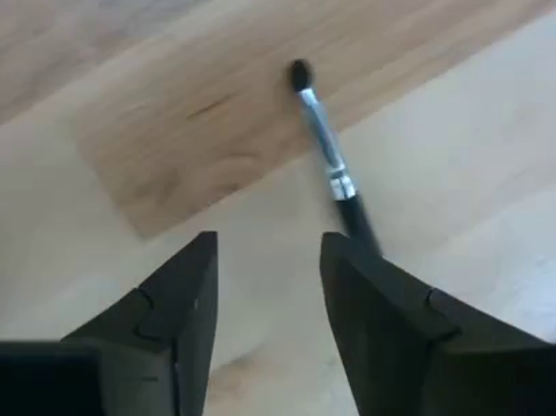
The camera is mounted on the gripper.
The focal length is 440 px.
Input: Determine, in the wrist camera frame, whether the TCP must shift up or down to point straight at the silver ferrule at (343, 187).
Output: Up.
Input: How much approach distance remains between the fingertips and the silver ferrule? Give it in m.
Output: About 0.012 m.
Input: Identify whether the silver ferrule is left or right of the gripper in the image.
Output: Right.
